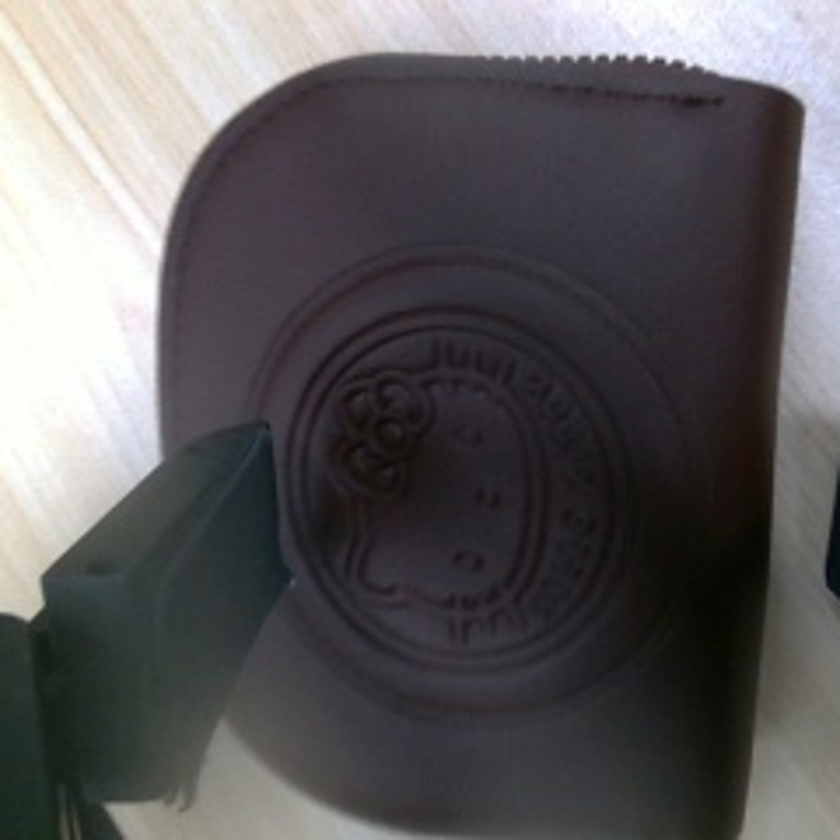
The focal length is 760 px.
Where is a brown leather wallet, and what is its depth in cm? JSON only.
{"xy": [474, 274], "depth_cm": 9.5}
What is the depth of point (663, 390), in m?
0.09
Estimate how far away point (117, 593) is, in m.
0.06
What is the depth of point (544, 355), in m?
0.09
